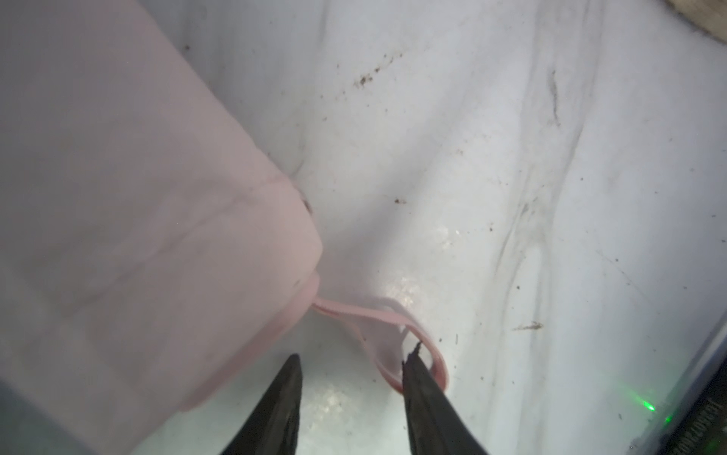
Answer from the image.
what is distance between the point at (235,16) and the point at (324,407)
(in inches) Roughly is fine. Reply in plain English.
Measured in 3D, the distance from the point at (235,16) to the point at (324,407) is 5 inches.
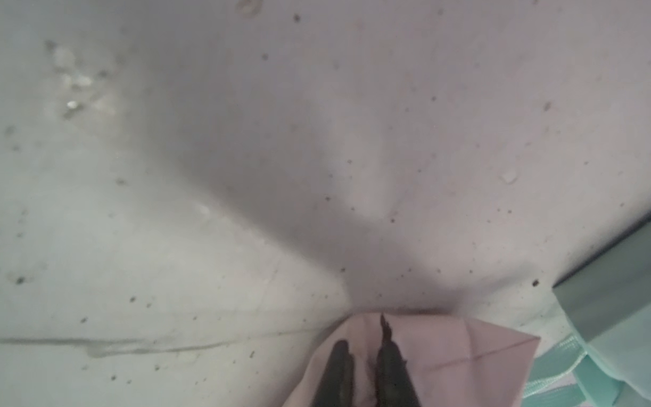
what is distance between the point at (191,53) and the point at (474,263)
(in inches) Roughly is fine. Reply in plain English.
Measured in 3D, the distance from the point at (191,53) to the point at (474,263) is 4 inches.
